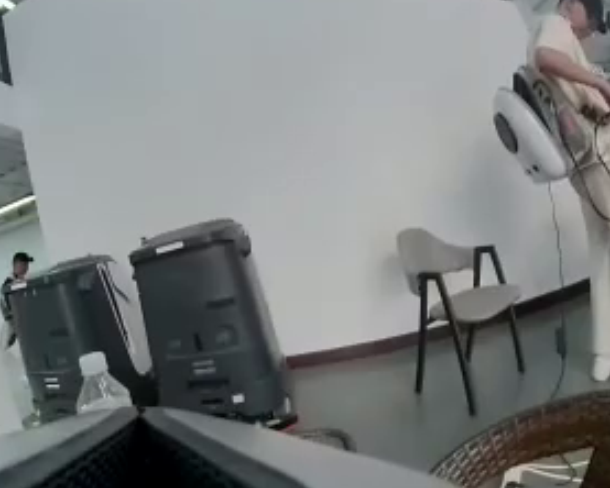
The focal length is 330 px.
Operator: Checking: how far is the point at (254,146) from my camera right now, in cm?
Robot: 199.4 cm
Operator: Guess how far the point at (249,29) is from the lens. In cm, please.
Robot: 192.8 cm
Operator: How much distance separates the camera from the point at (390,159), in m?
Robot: 2.086 m
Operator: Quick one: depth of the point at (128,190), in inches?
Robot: 76.1 in
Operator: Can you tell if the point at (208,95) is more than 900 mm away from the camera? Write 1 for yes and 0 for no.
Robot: 1
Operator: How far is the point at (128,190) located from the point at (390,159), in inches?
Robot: 64.5 in
